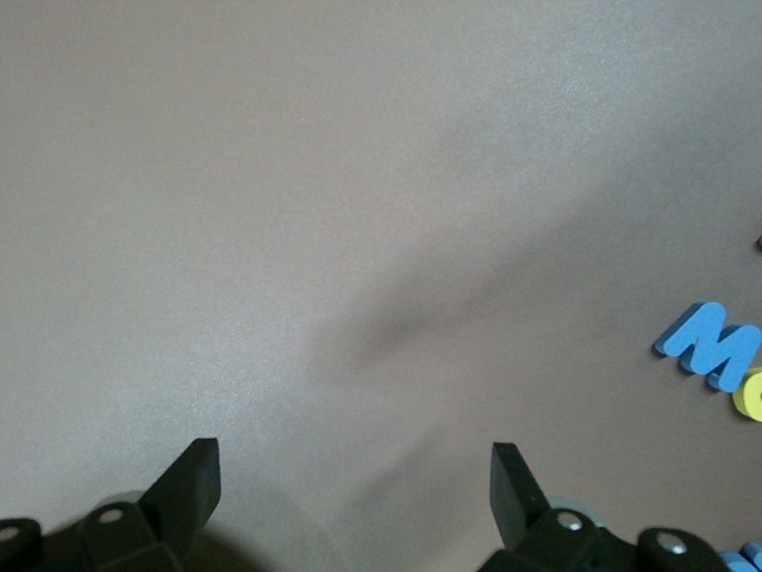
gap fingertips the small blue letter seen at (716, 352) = 6.7 inches.
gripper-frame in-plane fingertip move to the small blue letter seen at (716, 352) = 6.3 inches to the right, 1.2 inches up.
